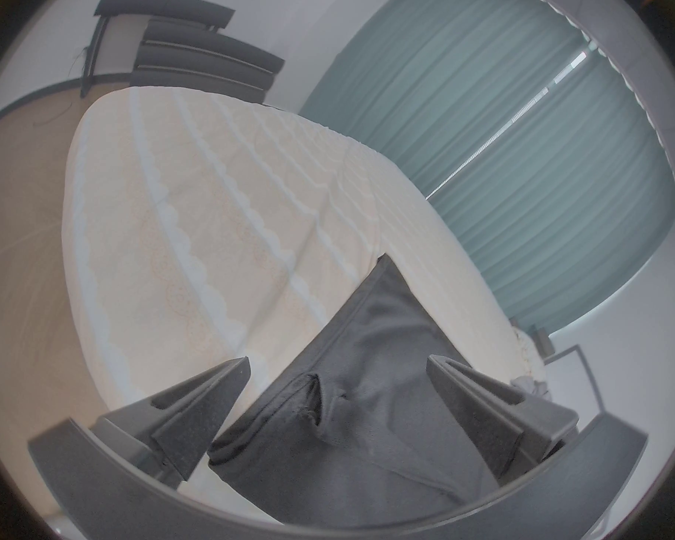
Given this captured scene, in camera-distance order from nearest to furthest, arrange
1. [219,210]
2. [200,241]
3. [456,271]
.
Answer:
1. [200,241]
2. [219,210]
3. [456,271]

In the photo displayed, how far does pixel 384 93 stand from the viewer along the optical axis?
1.257m

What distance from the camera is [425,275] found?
1.270 feet

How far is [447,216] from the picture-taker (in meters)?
1.382

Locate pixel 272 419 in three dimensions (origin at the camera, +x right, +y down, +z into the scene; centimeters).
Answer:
(-4.1, 9.5, 10.0)

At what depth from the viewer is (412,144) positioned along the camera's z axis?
132.9 cm

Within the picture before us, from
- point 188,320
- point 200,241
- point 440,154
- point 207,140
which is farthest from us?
point 440,154

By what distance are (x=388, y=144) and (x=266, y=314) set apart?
1753mm

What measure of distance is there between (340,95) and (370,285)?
205.4 centimetres

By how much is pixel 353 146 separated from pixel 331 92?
147.4 cm

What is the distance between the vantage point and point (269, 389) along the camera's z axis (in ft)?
0.379

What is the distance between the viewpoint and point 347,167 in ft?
1.505

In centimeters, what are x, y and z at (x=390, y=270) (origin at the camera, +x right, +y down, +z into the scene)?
(7.7, 0.1, 27.4)

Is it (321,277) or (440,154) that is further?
(440,154)

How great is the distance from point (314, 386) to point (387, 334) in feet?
0.349

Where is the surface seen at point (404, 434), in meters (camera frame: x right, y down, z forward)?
(0.064, 0.158, 0.144)

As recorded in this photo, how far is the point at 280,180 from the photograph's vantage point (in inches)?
10.01

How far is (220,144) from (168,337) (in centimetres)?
25.4

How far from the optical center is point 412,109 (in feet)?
3.985

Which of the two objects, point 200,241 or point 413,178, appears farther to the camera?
point 413,178

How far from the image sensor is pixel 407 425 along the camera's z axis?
0.154 m

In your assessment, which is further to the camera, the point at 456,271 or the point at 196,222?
the point at 456,271

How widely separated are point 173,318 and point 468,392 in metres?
0.163
